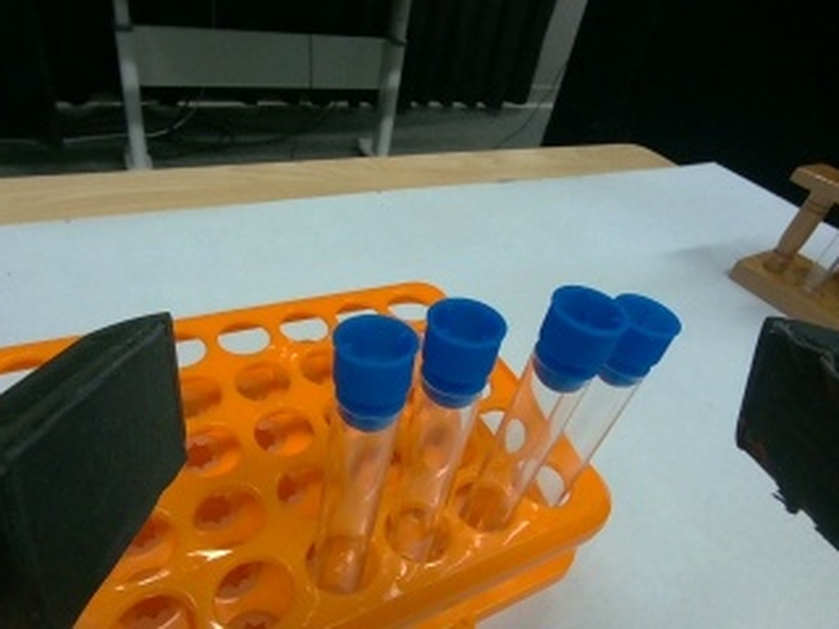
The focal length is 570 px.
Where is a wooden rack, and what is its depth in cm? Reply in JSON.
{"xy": [837, 307], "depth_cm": 36.6}
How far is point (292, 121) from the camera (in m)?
2.026
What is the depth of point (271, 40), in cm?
155.7
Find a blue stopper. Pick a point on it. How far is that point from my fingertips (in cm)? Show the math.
Where the fingertips would meet: pixel (458, 348), depth: about 11.2 cm
Blue stopper: pixel (373, 336), depth: about 10.9 cm
Ahead = object depth - fingertip depth = 10.9 - 11.2 = -0.3 cm
Right of the fingertips: about -1.7 cm
Down from the fingertips: about -0.2 cm
Total distance = sqrt(ahead^2 + right^2 + down^2) = sqrt((-0.3)^2 + (-1.7)^2 + (-0.2)^2) = 1.7 cm
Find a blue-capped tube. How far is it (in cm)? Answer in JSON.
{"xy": [465, 326], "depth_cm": 11.9}
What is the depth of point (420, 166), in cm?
51.0
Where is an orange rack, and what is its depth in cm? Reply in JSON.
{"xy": [211, 570], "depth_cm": 13.8}
